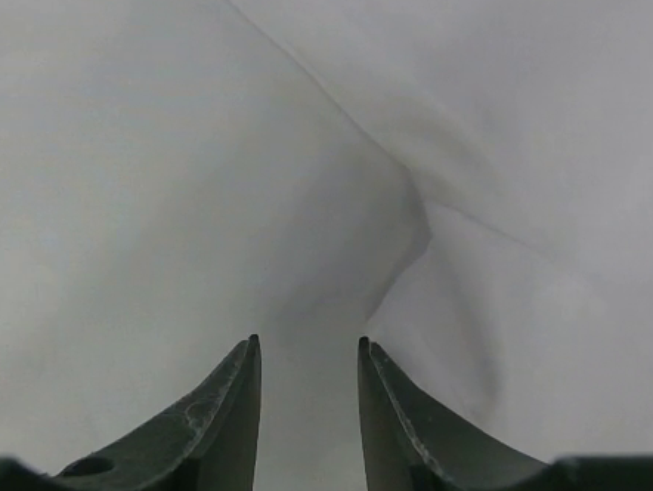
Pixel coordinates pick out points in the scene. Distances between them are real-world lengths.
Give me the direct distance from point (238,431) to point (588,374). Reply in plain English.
The straight-line distance between point (238,431) and point (588,374) is 141 millimeters.
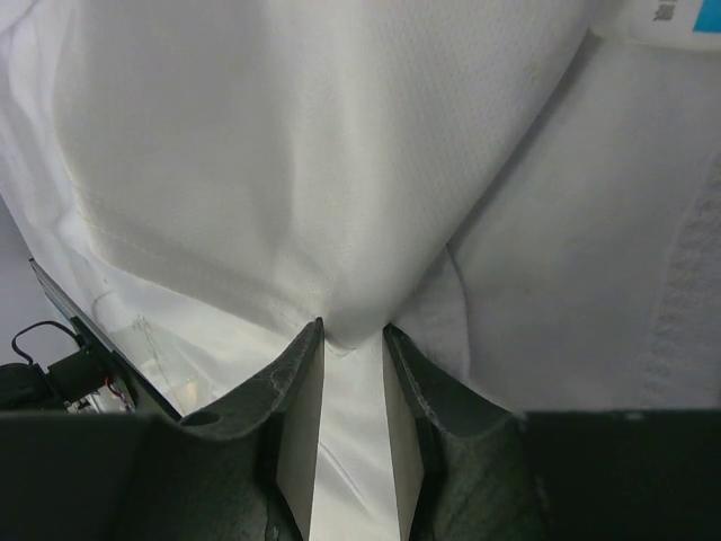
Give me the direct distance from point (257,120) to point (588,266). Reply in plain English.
The straight-line distance between point (257,120) and point (588,266) is 107 millimeters.
